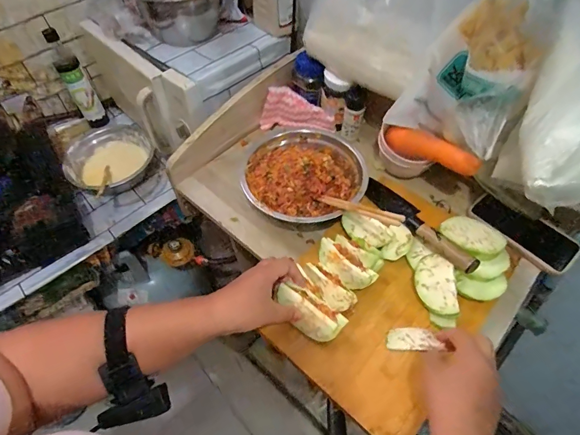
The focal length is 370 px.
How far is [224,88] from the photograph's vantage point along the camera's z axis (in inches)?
30.88

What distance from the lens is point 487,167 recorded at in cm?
56.3

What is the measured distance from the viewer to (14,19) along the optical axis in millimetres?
843

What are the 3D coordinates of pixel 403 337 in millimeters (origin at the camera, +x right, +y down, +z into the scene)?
(154, 162, 499)

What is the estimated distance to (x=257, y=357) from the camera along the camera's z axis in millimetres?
1401

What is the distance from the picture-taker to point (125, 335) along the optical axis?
1.303 feet

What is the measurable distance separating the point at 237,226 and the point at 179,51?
434 mm

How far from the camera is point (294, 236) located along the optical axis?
62.1 cm

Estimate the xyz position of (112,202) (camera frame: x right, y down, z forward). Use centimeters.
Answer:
(-42.4, -3.7, 88.4)

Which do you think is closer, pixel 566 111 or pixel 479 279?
pixel 566 111

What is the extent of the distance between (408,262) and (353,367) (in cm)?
17.5

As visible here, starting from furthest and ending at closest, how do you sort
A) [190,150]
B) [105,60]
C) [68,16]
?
[105,60] > [68,16] > [190,150]

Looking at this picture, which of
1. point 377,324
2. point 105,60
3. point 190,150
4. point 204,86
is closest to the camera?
point 377,324

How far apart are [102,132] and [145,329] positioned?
729 mm

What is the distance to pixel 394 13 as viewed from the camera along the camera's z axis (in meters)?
0.544

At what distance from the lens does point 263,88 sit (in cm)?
73.5

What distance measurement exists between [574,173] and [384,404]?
0.343m

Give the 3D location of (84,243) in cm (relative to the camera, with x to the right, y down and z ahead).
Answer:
(-46.9, 6.0, 84.3)

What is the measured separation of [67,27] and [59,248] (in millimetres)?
546

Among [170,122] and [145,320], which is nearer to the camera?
[145,320]

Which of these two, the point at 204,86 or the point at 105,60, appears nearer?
the point at 204,86

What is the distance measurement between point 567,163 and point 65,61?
43.52 inches

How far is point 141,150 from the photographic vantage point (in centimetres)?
95.3
